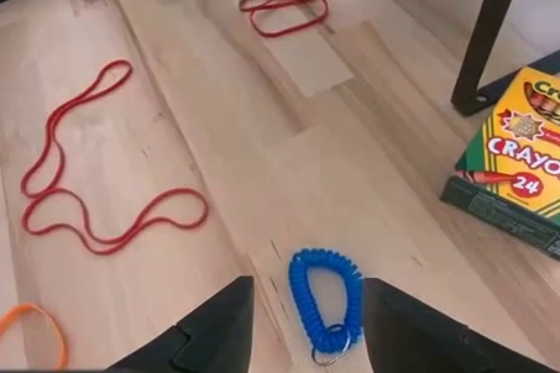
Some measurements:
Q1. So is the crayon box @ (x=543, y=164) left of the fingers, or right of them?
A1. Right.

Q2. how much further forward from the gripper tips to the crayon box @ (x=543, y=164)
A2. Around 4.5 inches.

Q3. wrist cam: the crayon box @ (x=543, y=164) above or below the jaws' center line, how far
A3. 0.4 inches up.

